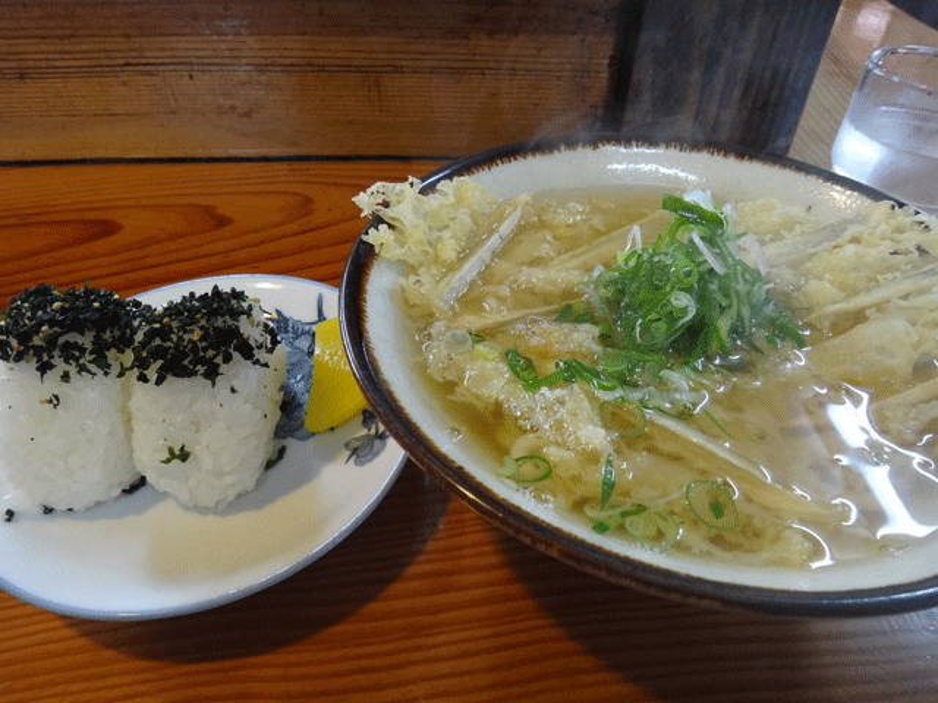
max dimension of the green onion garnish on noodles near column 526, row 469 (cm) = 1.4
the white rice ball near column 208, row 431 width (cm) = 5.8
